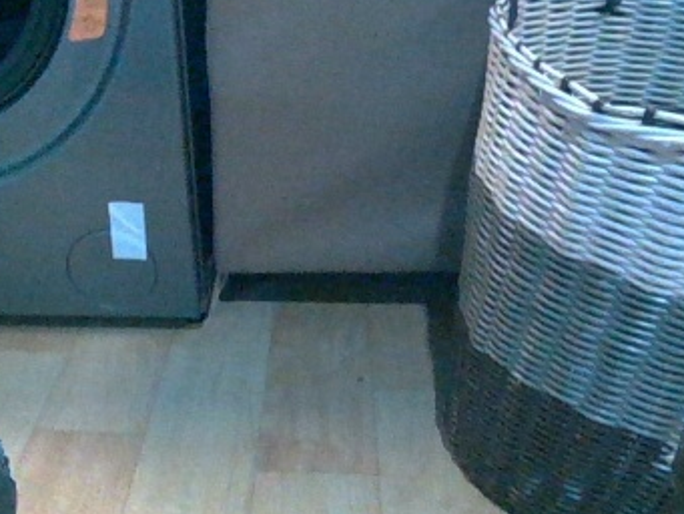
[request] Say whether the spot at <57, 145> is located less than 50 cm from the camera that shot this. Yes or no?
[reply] No
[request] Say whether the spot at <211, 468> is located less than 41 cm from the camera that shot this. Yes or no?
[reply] No
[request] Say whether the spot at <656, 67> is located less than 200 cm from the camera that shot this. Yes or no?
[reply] Yes
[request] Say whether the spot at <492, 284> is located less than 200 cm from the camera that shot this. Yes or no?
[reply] Yes
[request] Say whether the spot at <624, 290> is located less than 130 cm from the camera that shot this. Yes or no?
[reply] Yes
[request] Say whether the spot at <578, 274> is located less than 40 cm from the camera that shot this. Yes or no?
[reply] No
